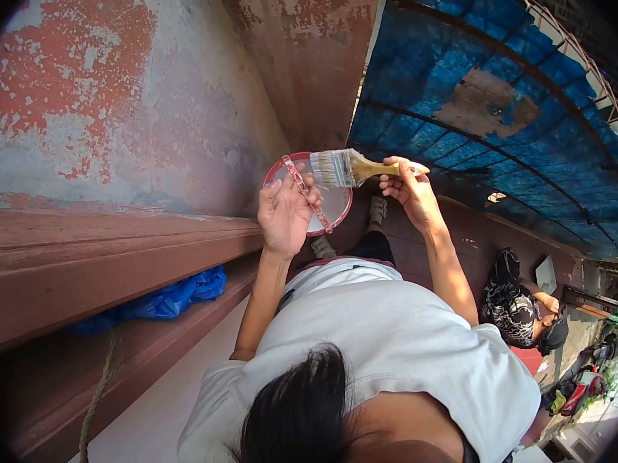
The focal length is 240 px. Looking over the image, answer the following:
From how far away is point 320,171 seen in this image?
42.9 cm

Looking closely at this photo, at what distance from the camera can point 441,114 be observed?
46.9 centimetres

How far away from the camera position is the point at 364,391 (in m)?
0.15

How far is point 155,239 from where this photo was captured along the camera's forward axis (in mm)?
150

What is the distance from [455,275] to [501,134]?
41.1 centimetres

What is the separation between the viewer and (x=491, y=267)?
134.6 cm

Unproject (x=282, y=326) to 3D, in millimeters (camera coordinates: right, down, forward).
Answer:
(-30, 106, 250)

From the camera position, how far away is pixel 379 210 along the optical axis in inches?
50.72

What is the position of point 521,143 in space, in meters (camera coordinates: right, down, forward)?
(0.554, -0.230, 0.399)

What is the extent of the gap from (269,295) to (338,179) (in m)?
0.23

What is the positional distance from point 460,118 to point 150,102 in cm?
62.3

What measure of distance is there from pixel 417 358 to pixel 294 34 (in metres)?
0.49

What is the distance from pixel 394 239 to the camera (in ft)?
4.38

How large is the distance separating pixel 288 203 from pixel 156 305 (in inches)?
8.88

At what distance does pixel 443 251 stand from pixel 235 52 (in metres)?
0.52

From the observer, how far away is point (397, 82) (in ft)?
1.35

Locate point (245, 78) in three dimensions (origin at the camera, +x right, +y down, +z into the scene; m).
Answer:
(-0.134, -0.326, 0.416)

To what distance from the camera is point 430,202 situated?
343 millimetres
